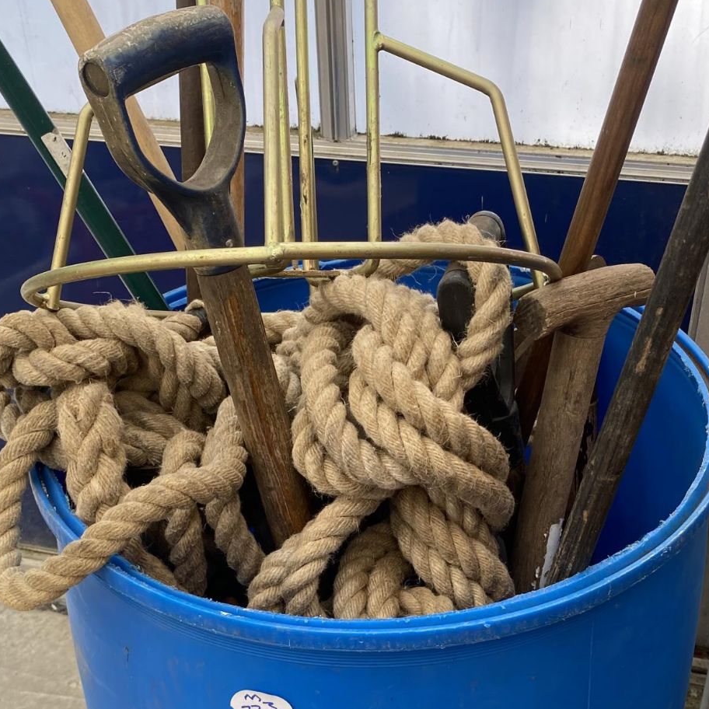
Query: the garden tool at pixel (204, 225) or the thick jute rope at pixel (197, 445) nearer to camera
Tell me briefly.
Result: The garden tool, by the look of it.
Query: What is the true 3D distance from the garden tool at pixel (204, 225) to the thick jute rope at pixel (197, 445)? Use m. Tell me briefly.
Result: roughly 0.25 m
